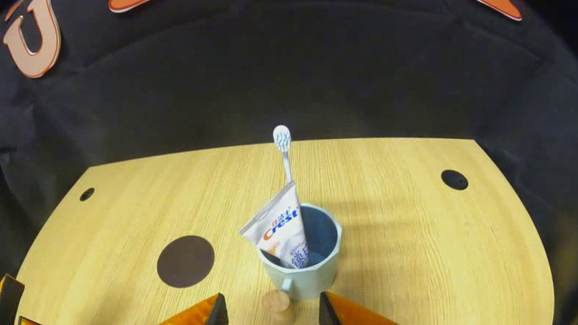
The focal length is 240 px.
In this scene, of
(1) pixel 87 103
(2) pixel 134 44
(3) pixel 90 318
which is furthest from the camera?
(1) pixel 87 103

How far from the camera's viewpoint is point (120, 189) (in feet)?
1.461

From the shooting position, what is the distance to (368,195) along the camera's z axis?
0.351 metres

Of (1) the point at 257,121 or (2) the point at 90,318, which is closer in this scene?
(2) the point at 90,318

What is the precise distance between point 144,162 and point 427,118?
66.4 cm

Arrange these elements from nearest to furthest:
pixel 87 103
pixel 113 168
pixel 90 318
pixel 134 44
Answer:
pixel 90 318, pixel 134 44, pixel 87 103, pixel 113 168

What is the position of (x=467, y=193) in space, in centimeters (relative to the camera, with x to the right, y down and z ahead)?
(31.4, 4.3, 32.2)

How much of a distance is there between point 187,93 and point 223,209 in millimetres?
252

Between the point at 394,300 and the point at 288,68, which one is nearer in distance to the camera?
the point at 394,300

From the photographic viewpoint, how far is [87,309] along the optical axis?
191 millimetres

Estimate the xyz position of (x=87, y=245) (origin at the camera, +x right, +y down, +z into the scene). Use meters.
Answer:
(-0.394, 0.166, 0.306)

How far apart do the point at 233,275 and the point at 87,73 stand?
20.55 inches

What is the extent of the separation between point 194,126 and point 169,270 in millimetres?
324

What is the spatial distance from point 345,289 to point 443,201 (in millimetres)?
224

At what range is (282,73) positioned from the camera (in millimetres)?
366

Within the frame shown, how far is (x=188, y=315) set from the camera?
0.093 m

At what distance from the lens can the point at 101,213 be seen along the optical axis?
38.2 centimetres

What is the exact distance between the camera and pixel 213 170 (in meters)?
0.447

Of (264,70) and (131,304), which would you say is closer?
(131,304)

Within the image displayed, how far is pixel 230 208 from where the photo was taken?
14.05 inches

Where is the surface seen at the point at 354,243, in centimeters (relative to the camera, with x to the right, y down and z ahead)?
(8.8, 11.6, 28.1)

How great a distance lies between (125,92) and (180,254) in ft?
1.234

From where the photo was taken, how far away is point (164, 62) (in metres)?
0.336
